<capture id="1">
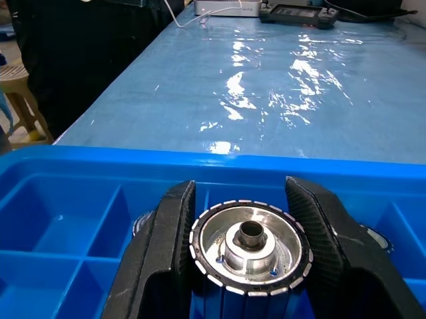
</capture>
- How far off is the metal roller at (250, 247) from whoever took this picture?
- approximately 71 millimeters
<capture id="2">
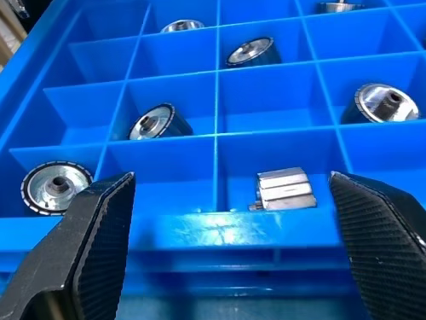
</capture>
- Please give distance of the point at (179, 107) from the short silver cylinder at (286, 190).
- approximately 90 millimeters
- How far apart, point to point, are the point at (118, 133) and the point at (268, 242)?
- approximately 103 millimeters
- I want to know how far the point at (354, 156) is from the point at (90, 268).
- approximately 132 millimeters
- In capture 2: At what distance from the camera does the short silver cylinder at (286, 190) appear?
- approximately 135 millimeters
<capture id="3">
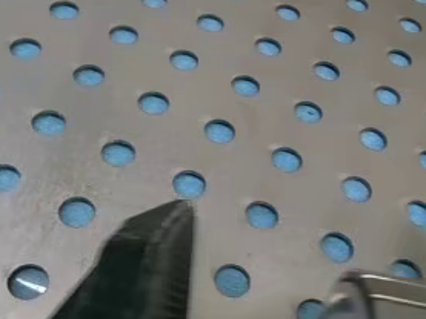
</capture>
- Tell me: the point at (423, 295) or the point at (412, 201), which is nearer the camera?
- the point at (423, 295)
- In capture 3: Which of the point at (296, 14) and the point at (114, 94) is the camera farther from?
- the point at (296, 14)
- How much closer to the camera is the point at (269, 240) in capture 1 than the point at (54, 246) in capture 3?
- 39 millimeters
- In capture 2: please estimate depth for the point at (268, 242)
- approximately 100 millimeters
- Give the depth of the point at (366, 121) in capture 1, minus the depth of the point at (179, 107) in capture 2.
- 100 millimeters
